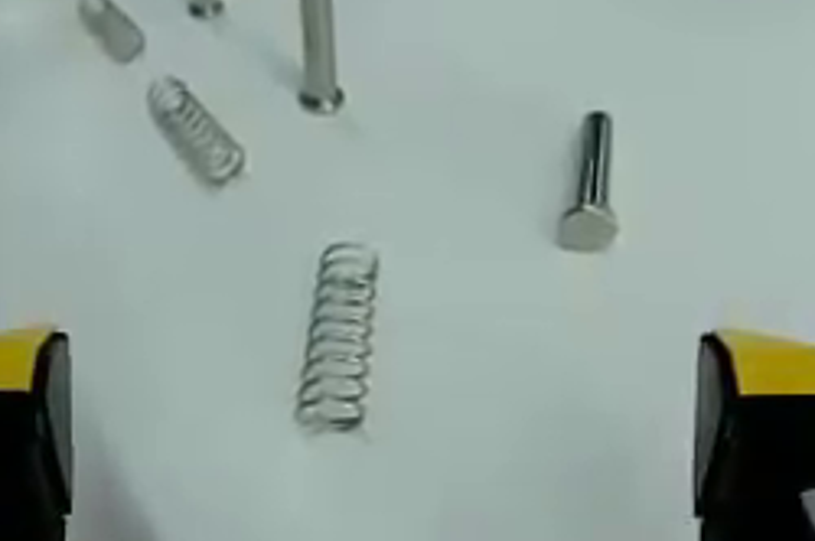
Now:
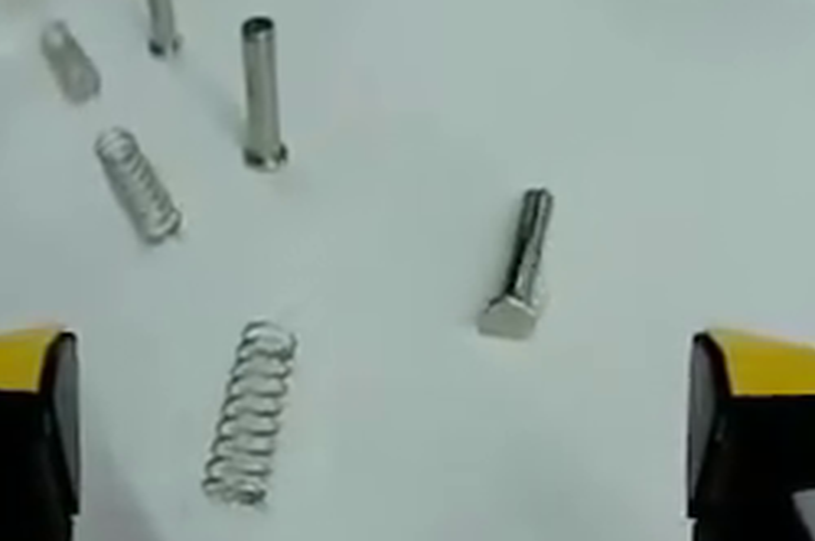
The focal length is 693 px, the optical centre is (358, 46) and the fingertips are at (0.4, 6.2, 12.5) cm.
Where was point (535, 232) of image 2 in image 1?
[601, 152]
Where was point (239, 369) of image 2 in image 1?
[322, 292]
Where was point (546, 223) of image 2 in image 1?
[609, 144]
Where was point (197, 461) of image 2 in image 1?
[287, 388]
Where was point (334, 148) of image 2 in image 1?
[389, 89]
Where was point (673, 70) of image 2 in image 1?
[705, 13]
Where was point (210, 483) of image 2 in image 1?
[303, 411]
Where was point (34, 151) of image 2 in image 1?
[78, 115]
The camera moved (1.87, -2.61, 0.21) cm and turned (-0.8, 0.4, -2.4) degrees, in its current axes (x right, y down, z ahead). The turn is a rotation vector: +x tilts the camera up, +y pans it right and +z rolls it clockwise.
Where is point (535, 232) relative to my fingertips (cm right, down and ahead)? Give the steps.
Match in image 1: (601, 152)
Lens distortion: small
Corrected for the turn = (601, 152) rotated by (0.8, -0.4, 2.4) degrees = (591, 152)
Parallax in y = 152 - 232 = -80 px
Pixels from centre = 152 - 46 = 106 px
Depth = (focal length · move down - pixels from centre · move ahead) / parallax = (693 · (-2.61) - 106 · 0.21) / (-80) = (-1808.73 - 22.26) / (-80) = -1830.99 / (-80) = 22.9 cm
Right of the camera ≈ 6.1 cm
Down from the camera ≈ 6.5 cm
Offset = (right, down, depth) - fingertips = (6.1, 6.5, 22.9) - (0.4, 6.2, 12.5) = (5.7, 0.3, 10.4) cm
Between the fingers? no
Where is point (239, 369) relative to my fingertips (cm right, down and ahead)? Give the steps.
Match in image 1: (322, 292)
Lens distortion: too large to triangulate
Depth by eye ≈ 18.1 cm
Right of the camera ≈ -3.4 cm
Down from the camera ≈ 9.3 cm
Offset = (right, down, depth) - fingertips = (-3.4, 9.3, 18.1) - (0.4, 6.2, 12.5) = (-3.8, 3.1, 5.6) cm
Between the fingers? no
